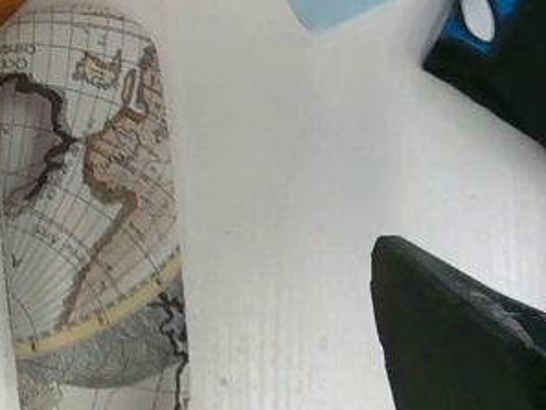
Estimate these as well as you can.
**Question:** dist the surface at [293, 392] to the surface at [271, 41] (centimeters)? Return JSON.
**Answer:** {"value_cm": 14.0}

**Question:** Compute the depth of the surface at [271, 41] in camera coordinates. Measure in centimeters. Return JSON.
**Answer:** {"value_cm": 28.9}

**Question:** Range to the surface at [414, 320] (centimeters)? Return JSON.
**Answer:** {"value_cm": 12.8}

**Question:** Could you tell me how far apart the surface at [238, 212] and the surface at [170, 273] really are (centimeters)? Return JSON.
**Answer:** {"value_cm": 4.9}

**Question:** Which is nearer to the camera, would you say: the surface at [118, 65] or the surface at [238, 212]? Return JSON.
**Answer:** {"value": "surface at [118, 65]"}

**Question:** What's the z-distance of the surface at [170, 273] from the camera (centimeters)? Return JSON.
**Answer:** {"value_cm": 24.5}

